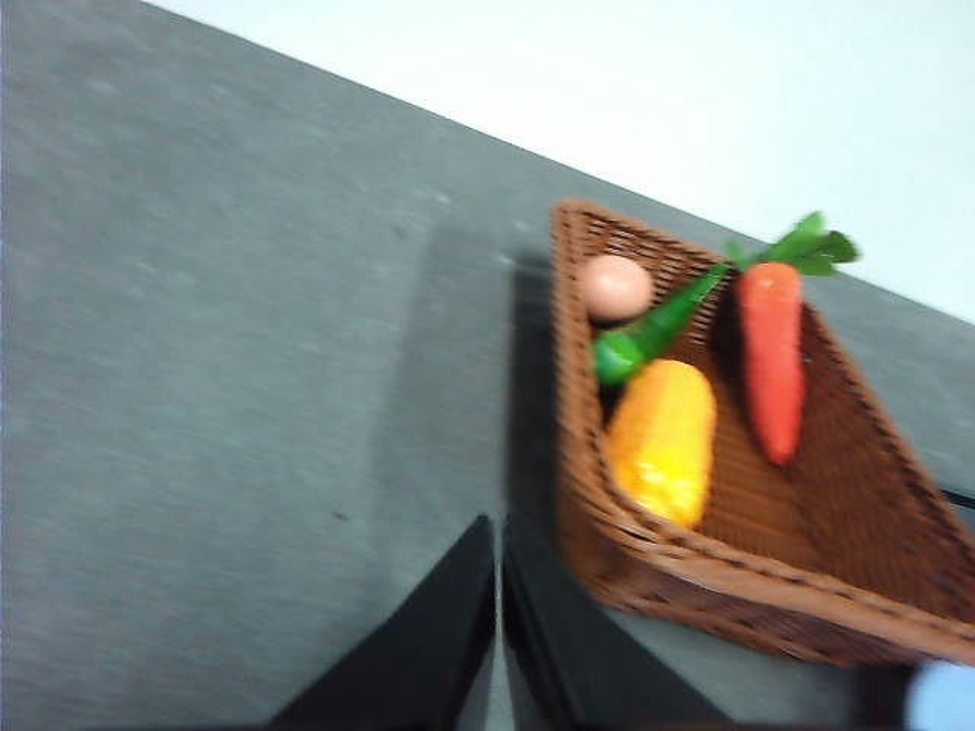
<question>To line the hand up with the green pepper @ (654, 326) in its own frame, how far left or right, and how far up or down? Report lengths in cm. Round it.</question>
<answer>To line the gripper up with the green pepper @ (654, 326) in its own frame, it should move 9 cm to the right and 5 cm down.</answer>
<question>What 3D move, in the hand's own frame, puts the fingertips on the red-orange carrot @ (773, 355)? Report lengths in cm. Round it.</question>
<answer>In the end effector's own frame, reaching the red-orange carrot @ (773, 355) takes a move of 17 cm to the right, 7 cm down and 29 cm forward.</answer>
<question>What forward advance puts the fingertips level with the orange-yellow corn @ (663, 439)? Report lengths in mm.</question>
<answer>149 mm in the pointing direction.</answer>
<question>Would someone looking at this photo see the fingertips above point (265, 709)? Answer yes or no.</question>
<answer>Yes.</answer>
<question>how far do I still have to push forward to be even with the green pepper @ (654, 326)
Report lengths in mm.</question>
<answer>The green pepper @ (654, 326) is 289 mm ahead.</answer>
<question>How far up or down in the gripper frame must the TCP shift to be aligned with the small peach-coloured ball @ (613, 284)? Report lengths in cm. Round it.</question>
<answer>Go 3 cm down.</answer>
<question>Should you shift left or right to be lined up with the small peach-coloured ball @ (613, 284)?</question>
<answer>My answer: right.</answer>
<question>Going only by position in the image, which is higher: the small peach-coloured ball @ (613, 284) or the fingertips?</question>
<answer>The small peach-coloured ball @ (613, 284) is higher in the image.</answer>
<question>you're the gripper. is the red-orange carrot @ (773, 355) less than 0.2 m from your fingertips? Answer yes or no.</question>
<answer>no</answer>
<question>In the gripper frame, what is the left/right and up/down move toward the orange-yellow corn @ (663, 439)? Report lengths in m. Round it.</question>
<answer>Move the gripper 0.07 m to the right and 0.06 m down.</answer>
